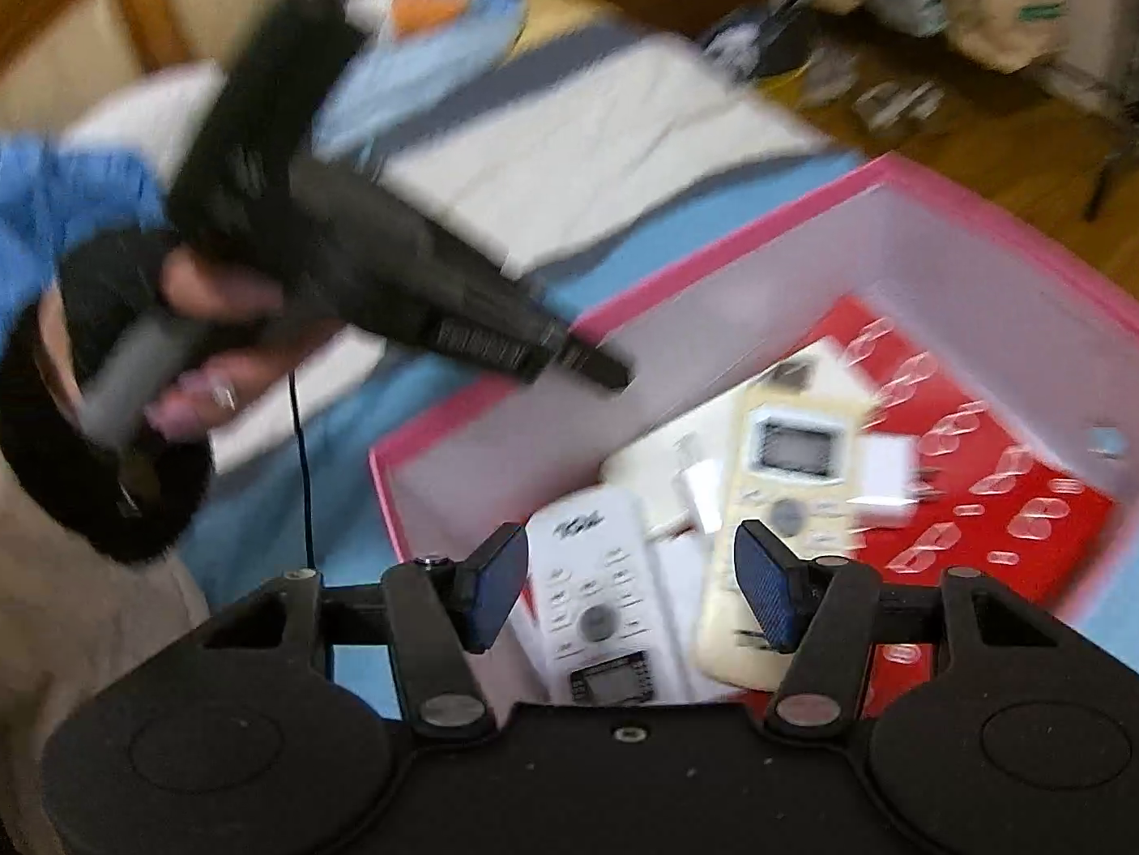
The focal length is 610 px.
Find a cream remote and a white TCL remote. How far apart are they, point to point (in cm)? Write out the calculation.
Cream remote: pixel (791, 468), depth ≈ 24.5 cm
White TCL remote: pixel (603, 618), depth ≈ 22.8 cm
Offset across the image ≈ 9.7 cm
Depth offset = 24.5 - 22.8 = 1.7 cm
Total distance = √(offset across the image² + depth offset²) = √(9.7² + 1.7²) = 9.8 cm
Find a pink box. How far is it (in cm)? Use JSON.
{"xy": [1062, 355], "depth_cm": 23.6}
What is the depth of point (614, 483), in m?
0.287
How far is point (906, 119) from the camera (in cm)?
112.9
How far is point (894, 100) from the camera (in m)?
1.114
